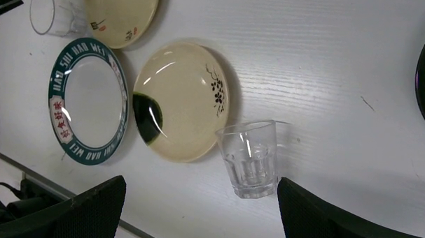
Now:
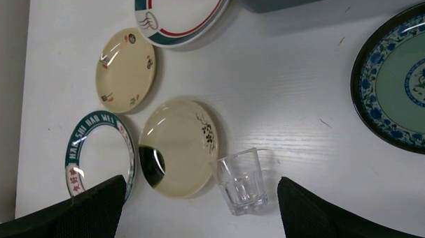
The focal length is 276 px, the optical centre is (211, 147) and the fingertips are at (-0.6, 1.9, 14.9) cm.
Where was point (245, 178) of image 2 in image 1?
[256, 157]
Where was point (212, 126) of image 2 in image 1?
[224, 84]
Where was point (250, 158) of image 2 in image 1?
[265, 132]
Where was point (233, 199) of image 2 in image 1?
[239, 178]
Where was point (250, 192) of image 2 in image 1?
[259, 174]
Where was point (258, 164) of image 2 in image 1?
[273, 139]
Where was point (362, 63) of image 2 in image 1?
out of view
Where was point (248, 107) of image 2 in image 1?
[272, 65]
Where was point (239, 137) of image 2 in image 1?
[255, 101]
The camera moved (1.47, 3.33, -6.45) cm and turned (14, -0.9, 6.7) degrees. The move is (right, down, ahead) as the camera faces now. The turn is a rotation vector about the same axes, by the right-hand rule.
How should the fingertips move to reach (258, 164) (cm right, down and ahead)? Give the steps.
Match in image 1: (273, 139)
Lens distortion: small
With the camera's turn undone = (273, 139) rotated by (-14, 0.9, -6.7) degrees = (281, 200)
Shift in y = 200 - 164 = 36 px
Pixels from centre = 200 - 147 = 53 px
Depth = (focal length · move down - pixels from centre · move ahead) / shift = (276 · 3.33 - 53 · (-6.45)) / 36 = (919.08 - (-341.85)) / 36 = 1260.93 / 36 = 35.0 cm
Right of the camera = (x - centre x) · depth / focal length = (258 - 211) · 35.0 / 276 = 6.0 cm
Down from the camera = (y - centre y) · depth / focal length = (164 - 147) · 35.0 / 276 = 2.2 cm
Offset = (right, down, depth) - fingertips = (6.0, 2.2, 35.0) - (-0.6, 1.9, 14.9) = (6.6, 0.3, 20.1) cm
If I closed now, would that point be between the fingertips? no
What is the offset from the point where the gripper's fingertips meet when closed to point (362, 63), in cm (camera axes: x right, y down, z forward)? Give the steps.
Match in image 1: out of view, so can't triangulate
Estimated depth ≈ 29.7 cm
Right of the camera ≈ 16.5 cm
Down from the camera ≈ -9.2 cm
Offset = (right, down, depth) - fingertips = (16.5, -9.2, 29.7) - (-0.6, 1.9, 14.9) = (17.1, -11.1, 14.8) cm
If I closed now, would that point be between the fingertips? no
